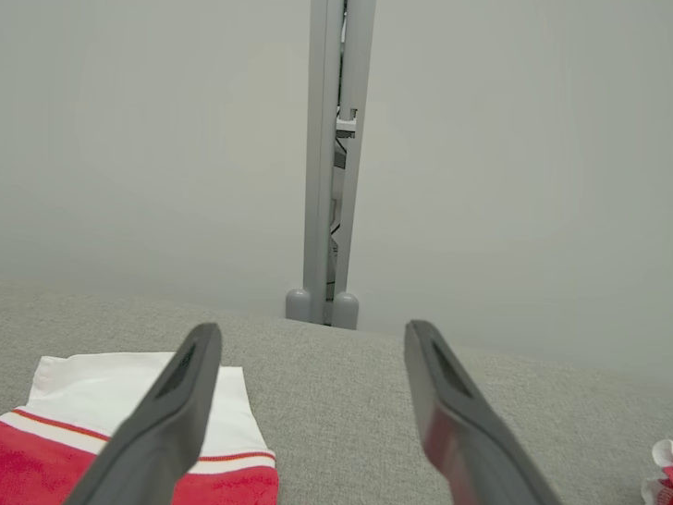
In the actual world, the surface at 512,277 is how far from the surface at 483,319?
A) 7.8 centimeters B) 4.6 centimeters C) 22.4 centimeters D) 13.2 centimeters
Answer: A) 7.8 centimeters
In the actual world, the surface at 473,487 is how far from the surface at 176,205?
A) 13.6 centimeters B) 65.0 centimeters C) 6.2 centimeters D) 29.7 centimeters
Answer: B) 65.0 centimeters
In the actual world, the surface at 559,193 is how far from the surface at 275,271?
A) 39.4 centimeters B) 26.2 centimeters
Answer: A) 39.4 centimeters
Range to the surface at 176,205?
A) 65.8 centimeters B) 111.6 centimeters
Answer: A) 65.8 centimeters
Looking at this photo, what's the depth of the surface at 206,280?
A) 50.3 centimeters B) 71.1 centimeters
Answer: B) 71.1 centimeters
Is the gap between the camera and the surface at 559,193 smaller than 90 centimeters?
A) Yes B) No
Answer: A) Yes
